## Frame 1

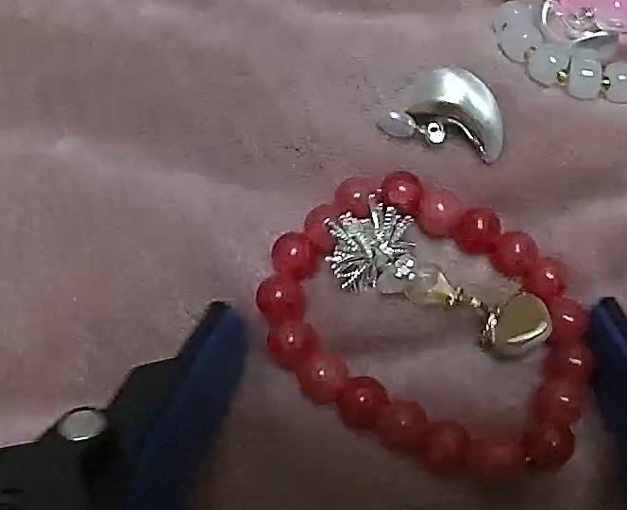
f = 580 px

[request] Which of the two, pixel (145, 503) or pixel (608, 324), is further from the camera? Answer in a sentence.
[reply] The more distant is pixel (608, 324).
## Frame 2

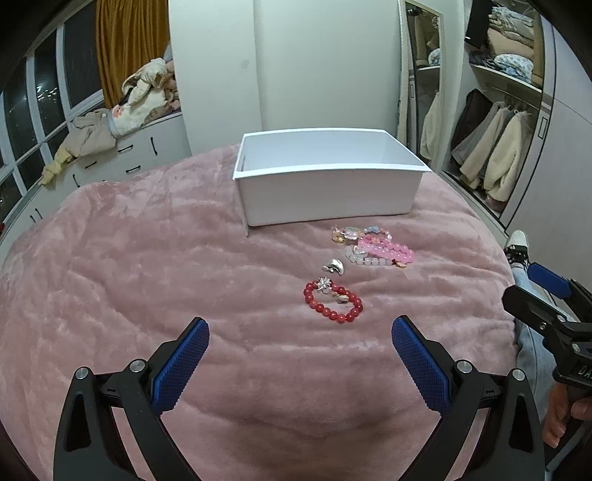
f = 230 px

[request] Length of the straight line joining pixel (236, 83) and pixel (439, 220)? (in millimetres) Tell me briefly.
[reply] 1012 millimetres
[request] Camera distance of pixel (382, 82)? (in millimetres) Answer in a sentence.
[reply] Pixel (382, 82) sits about 990 millimetres away.
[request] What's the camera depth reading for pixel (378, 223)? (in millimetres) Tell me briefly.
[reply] Roughly 350 millimetres from the viewpoint.
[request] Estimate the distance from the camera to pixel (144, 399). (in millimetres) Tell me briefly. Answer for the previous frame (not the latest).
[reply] Looks like 89 millimetres.
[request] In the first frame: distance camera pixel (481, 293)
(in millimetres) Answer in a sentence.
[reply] It's about 110 millimetres away.
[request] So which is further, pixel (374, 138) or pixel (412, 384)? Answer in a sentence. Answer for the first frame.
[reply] Pixel (374, 138) is further away.
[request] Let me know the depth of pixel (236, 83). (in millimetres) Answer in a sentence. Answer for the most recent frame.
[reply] It's 800 millimetres away.
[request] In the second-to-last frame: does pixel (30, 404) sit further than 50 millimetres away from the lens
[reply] yes
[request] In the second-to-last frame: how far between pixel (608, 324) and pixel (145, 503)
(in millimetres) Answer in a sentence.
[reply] It's about 84 millimetres.
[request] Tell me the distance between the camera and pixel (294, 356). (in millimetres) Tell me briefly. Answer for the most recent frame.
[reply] Close to 219 millimetres.
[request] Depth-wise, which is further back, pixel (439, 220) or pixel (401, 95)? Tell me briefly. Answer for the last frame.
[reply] Pixel (401, 95), I'd say.
